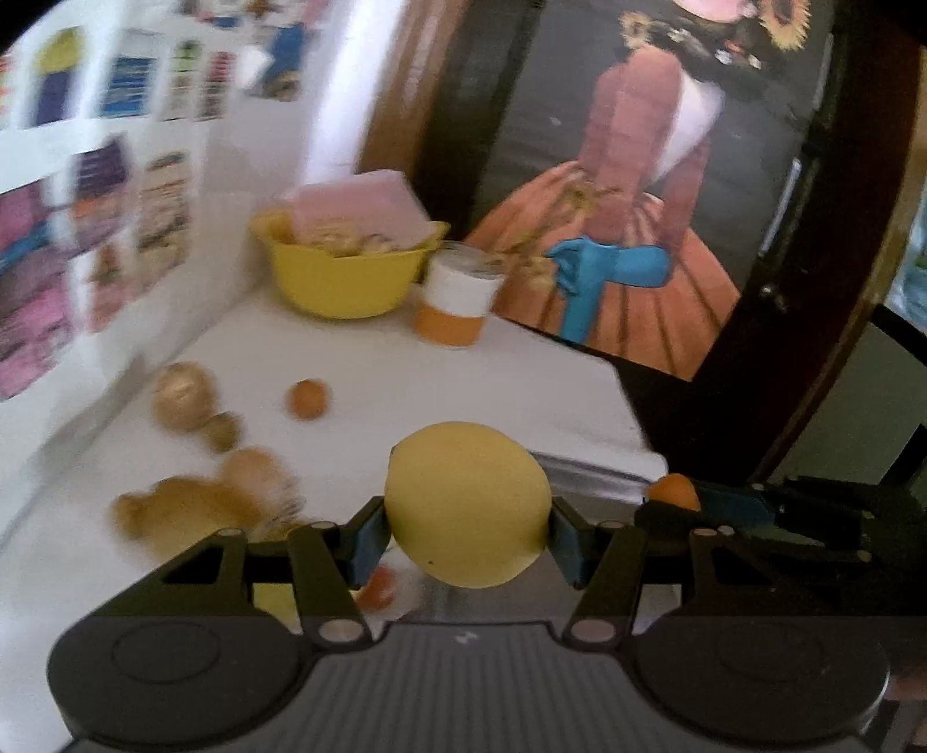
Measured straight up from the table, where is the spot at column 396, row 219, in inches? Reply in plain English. Its height is 4.6 inches.
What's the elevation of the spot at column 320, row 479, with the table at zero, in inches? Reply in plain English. Its height is 0.0 inches.
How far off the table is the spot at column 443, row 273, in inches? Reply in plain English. Its height is 3.3 inches.
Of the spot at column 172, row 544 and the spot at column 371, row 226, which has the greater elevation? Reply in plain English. It's the spot at column 371, row 226.
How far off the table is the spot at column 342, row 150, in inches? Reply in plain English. It's 6.9 inches up.
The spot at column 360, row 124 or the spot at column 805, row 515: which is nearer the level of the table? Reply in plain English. It's the spot at column 805, row 515.
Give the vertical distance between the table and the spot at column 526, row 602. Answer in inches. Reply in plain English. Its height is 0.0 inches.
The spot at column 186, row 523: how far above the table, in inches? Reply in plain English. Its height is 1.9 inches.
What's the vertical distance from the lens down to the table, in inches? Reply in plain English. It's 8.8 inches up.
